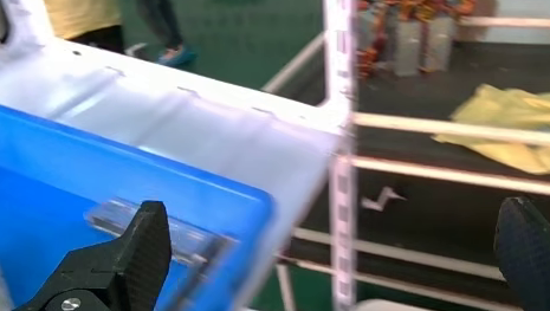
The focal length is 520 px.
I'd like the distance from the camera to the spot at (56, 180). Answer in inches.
20.9 in.
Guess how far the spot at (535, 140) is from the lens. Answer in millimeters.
1104 mm.
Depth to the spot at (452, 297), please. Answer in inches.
48.4 in.
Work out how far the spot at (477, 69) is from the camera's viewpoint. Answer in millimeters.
1630 mm.
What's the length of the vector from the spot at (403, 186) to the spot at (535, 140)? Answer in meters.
0.476 m.
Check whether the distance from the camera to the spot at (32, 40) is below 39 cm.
No.
